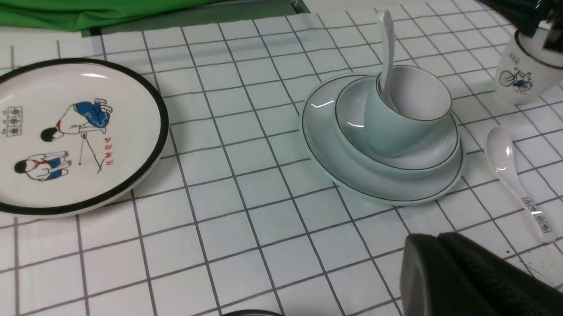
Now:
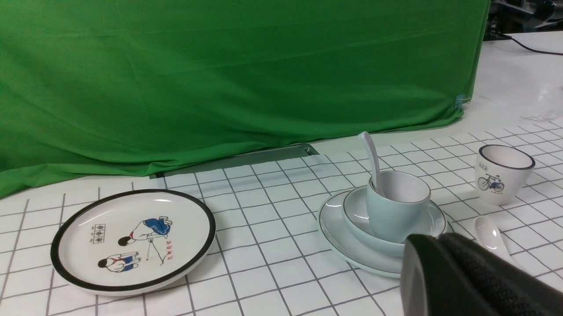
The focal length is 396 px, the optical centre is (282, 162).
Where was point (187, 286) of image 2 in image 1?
[133, 202]
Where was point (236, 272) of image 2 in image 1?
[195, 185]
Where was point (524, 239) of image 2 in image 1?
[535, 153]
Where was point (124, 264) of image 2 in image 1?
[49, 169]
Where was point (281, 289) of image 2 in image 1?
[249, 211]
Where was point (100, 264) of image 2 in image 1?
[17, 168]
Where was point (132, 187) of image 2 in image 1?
[57, 49]
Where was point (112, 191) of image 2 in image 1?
[30, 54]
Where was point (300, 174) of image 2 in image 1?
[283, 43]
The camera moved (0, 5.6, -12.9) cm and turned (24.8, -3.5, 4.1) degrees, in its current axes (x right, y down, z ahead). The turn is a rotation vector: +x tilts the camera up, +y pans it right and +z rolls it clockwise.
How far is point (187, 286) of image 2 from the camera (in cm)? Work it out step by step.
In image 1: (133, 202)
Lens distortion: small
With the camera's turn undone = (133, 202) rotated by (-24.8, 3.5, -4.1) degrees = (149, 405)
Disparity in y = 405 - 286 = 119 px
Pixels from centre = 405 - 162 = 243 px
Depth = (focal length * move down - pixels from centre * move ahead) / disparity = (396 * 5.6 - 243 * (-12.9)) / 119 = (2217.6 - (-3134.7)) / 119 = 5352.3 / 119 = 45.0 cm
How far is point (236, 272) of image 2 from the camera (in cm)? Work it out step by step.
In image 1: (195, 185)
Lens distortion: small
With the camera's turn undone = (195, 185) rotated by (-24.8, 3.5, -4.1) degrees = (219, 379)
Disparity in y = 379 - 272 = 107 px
Pixels from centre = 379 - 162 = 217 px
Depth = (focal length * move down - pixels from centre * move ahead) / disparity = (396 * 5.6 - 217 * (-12.9)) / 107 = (2217.6 - (-2799.3)) / 107 = 5016.9 / 107 = 46.9 cm
